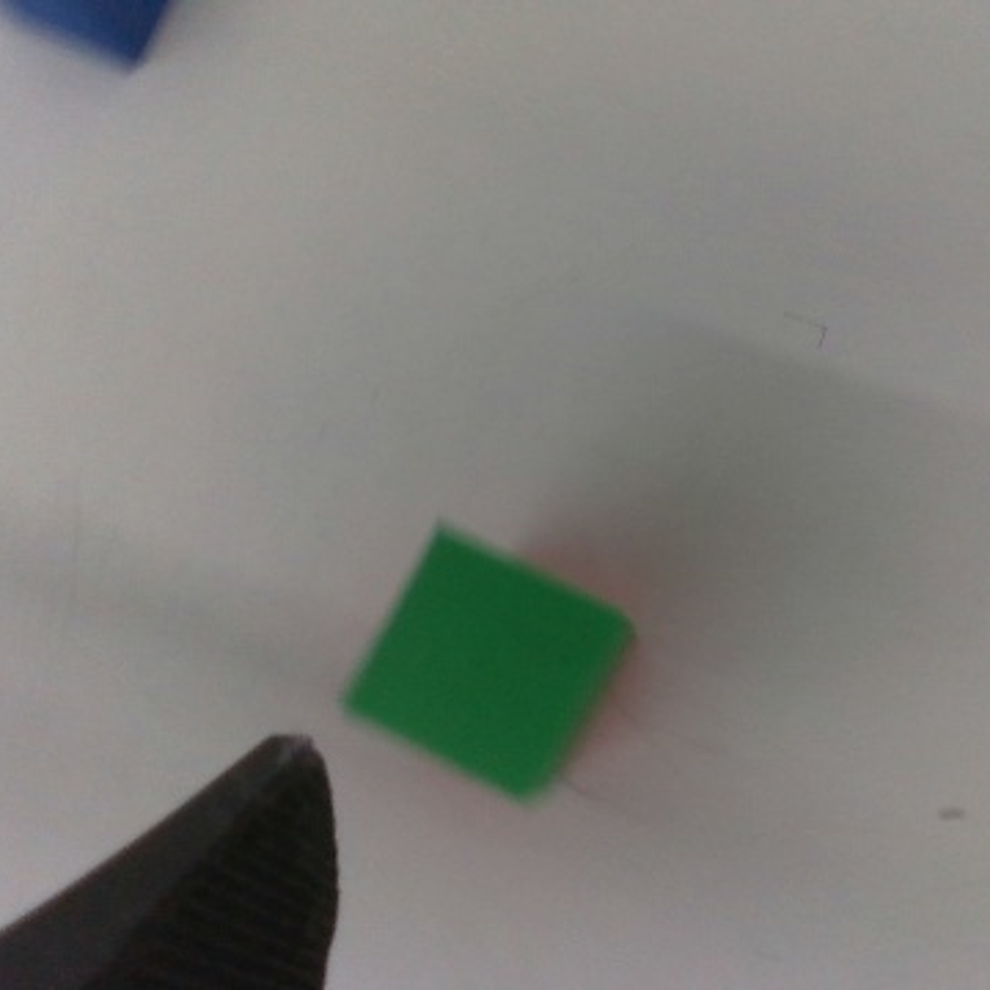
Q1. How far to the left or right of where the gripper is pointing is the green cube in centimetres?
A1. left by 3.9 cm

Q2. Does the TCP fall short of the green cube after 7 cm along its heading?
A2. yep

